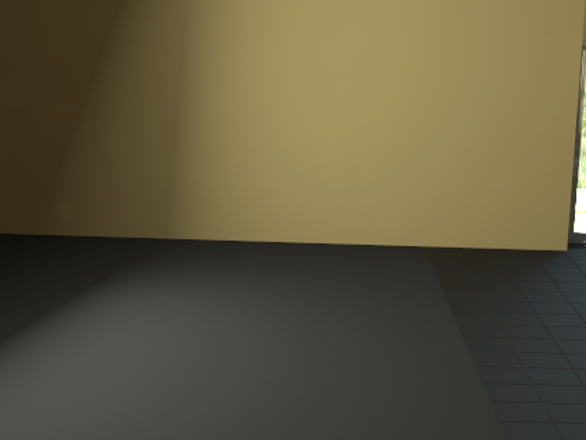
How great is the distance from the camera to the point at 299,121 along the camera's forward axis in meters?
5.31

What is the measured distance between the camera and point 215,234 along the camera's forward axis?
542cm

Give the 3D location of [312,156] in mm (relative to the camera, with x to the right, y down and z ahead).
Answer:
(88, -281, 5344)

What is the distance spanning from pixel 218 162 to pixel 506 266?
4.36 ft

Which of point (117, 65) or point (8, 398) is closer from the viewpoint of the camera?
point (8, 398)

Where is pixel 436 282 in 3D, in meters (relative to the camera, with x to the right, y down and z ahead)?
(0.57, 0.25, 4.81)

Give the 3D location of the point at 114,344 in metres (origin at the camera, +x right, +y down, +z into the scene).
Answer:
(-0.57, 0.40, 3.92)

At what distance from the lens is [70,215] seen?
5.41 metres

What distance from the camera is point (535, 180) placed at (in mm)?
5352

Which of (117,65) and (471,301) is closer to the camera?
(471,301)

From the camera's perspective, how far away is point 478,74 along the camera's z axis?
5261mm

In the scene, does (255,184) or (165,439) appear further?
(255,184)

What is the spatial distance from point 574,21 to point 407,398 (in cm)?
235

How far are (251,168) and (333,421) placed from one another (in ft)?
7.22

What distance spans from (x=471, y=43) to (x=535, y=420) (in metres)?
2.29

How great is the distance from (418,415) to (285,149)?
218 centimetres

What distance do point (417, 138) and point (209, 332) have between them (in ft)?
5.43

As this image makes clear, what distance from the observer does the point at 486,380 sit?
3675 mm

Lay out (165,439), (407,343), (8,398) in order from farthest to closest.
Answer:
(407,343), (8,398), (165,439)

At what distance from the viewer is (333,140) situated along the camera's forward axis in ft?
17.5

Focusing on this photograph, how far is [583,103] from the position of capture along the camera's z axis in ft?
17.9

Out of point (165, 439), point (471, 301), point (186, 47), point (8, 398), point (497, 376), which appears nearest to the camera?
point (165, 439)

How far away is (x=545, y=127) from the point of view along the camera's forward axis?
5.31 metres
